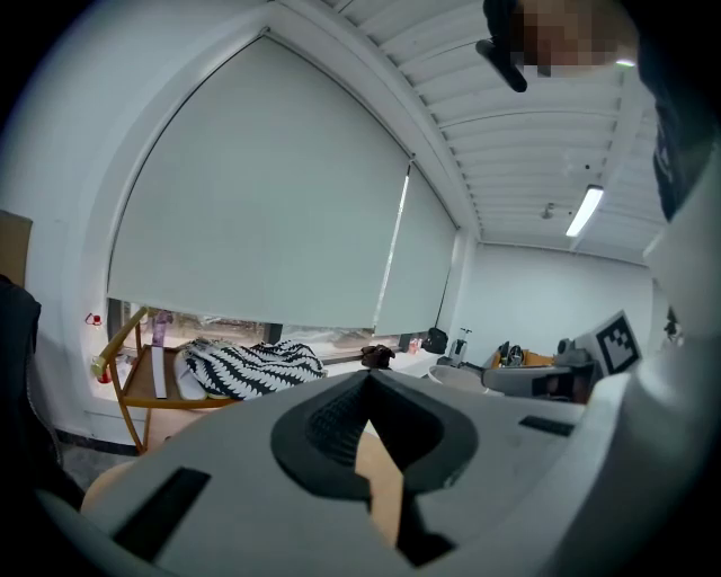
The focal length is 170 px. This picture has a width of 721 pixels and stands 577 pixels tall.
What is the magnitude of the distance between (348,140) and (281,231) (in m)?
0.848

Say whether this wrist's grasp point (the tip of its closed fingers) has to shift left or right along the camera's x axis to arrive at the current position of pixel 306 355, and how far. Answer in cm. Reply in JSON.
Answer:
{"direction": "left", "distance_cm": 22.3}

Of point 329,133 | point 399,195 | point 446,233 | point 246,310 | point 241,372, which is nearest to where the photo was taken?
point 241,372

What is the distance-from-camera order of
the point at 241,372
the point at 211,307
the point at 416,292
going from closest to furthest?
1. the point at 241,372
2. the point at 211,307
3. the point at 416,292

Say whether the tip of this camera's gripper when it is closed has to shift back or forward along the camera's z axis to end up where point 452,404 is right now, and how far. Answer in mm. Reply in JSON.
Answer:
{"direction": "back", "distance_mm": 51}

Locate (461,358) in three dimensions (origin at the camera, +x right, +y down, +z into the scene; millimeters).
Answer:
(1841, 1364, 2799)

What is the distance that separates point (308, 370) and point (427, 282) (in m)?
1.968

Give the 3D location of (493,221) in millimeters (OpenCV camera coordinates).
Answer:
(2477, -1244, 2641)

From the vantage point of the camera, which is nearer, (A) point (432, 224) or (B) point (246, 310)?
(B) point (246, 310)

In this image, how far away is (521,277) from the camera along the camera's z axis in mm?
2614

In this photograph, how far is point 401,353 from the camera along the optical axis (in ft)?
6.742

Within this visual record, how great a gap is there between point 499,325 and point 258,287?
380.1cm

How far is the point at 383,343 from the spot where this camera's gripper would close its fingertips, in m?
1.983

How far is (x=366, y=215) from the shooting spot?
124.3cm

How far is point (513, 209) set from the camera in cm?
206.8

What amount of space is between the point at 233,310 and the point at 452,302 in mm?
2874

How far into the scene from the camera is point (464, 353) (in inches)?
112.27

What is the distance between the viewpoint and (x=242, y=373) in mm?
404

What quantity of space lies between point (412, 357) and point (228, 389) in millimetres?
1996

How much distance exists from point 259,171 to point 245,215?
0.808ft

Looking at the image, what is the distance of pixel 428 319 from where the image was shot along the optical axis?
2.433 meters

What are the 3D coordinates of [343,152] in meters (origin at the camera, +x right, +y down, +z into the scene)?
(-0.143, -0.933, 0.994)

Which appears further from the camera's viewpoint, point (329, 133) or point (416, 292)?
point (416, 292)

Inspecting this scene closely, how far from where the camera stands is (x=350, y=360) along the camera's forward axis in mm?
1492

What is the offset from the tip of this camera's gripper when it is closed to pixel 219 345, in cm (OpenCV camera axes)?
(-52.2, 15.6, 36.8)

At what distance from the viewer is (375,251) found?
1.377 metres

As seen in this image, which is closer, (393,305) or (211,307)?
(211,307)
